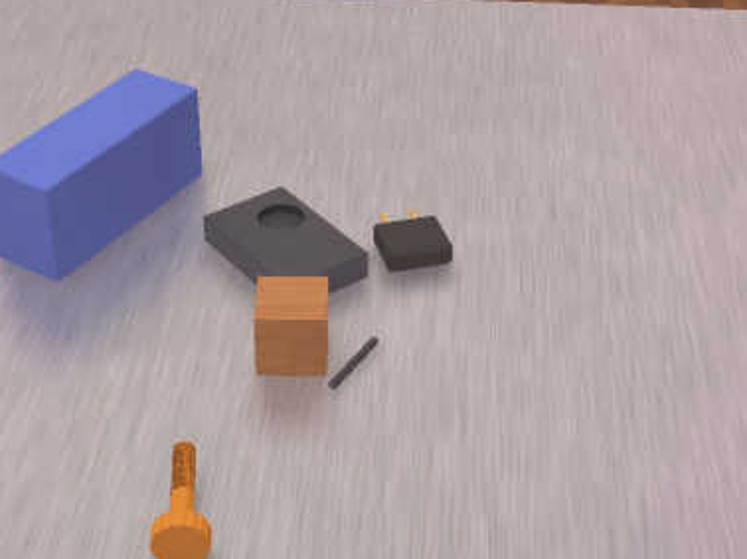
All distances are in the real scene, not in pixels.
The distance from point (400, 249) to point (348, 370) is 4.1 inches.
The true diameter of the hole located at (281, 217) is 1.2 inches.
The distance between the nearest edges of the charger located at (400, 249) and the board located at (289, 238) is 0.5 inches.
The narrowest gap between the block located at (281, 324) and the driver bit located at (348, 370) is 0.2 inches.
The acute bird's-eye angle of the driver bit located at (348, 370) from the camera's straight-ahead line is 29°.
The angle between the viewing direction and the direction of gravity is 54°.
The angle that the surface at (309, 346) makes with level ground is 90°.
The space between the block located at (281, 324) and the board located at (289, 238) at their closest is 0.7 inches.
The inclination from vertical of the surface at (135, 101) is 90°.
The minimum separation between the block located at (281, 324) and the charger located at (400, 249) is 2.7 inches.
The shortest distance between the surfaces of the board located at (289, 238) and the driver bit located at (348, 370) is 2.0 inches.
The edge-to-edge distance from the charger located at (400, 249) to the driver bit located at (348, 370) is 2.6 inches.
